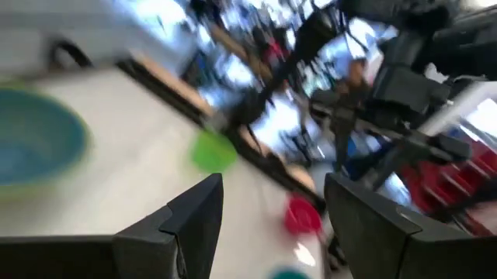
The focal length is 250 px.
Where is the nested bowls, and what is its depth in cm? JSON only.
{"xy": [31, 147], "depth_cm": 35.5}
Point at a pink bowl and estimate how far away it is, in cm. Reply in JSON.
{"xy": [301, 216], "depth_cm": 68.0}
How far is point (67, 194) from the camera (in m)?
0.367
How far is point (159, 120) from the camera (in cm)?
65.6
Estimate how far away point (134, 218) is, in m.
0.407
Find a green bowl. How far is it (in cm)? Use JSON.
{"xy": [213, 152], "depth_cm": 66.1}
